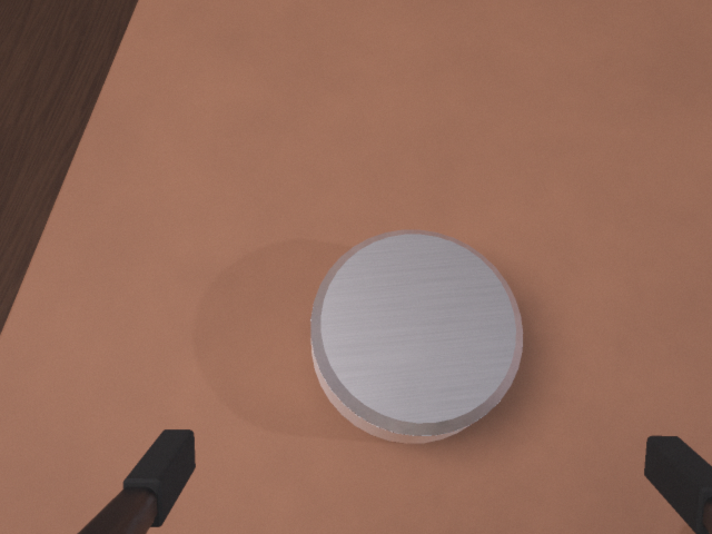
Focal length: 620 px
Distance from the end of the fingers to the can, please. [cm] A rough figure will do. approx 11 centimeters
To center point column 91, row 239 on the gripper's axis, what sideways and vertical motion is required, in cm? A rough figure will do. Adjust 14 centimeters left and 2 centimeters up.
Which way, and how far, should the hand shift sideways to be centered on point column 452, row 42, in cm? A rough figure will do. Looks like 3 centimeters right.
